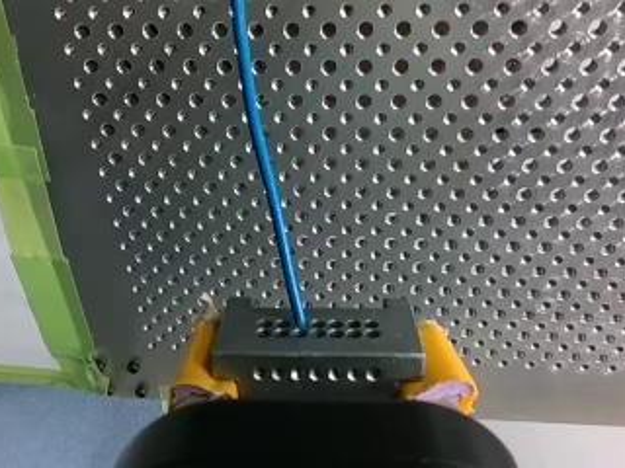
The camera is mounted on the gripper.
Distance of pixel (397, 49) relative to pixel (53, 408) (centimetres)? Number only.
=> 54.2
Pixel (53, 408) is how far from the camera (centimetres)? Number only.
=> 64.1
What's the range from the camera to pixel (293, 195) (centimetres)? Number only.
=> 38.6
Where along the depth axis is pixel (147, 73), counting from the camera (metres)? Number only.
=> 0.348
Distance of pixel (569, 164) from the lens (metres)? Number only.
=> 0.358
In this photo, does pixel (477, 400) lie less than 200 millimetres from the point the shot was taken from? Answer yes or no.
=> No.
